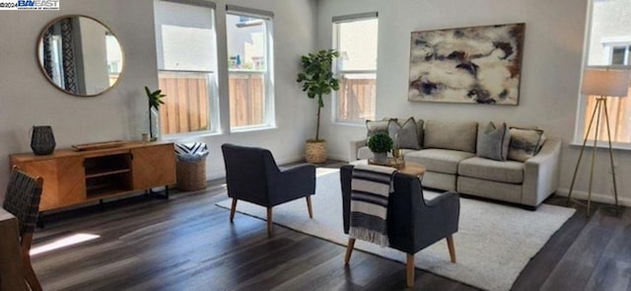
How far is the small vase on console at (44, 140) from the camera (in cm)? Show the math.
Opposite edges: (42, 125), (42, 155)
Actual size ≈ 28.2 cm
Apparent size = 155 - 125 = 30 px
Focal length ≈ 420 px
Depth = focal length · actual size / apparent size = 420 · 28.2 / 30 = 394.8 cm
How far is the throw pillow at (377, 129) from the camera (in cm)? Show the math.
Opposite edges: (366, 128), (388, 128)
Actual size ≈ 30.7 cm
Apparent size = 388 - 366 = 22 px
Depth = focal length · actual size / apparent size = 420 · 30.7 / 22 = 586.1 cm
